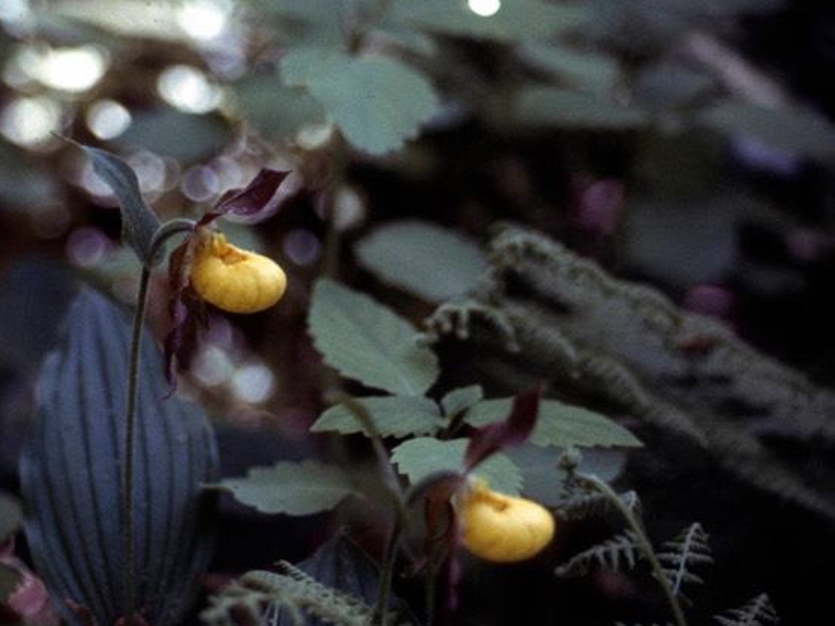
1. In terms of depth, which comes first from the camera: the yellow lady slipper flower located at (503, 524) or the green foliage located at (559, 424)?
yellow lady slipper flower
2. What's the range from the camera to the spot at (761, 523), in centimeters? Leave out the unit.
51.8
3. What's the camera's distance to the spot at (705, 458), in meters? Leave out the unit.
0.535
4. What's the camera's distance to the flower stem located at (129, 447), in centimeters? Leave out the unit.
45.2
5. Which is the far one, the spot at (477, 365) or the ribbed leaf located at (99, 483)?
spot at (477, 365)
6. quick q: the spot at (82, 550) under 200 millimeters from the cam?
no
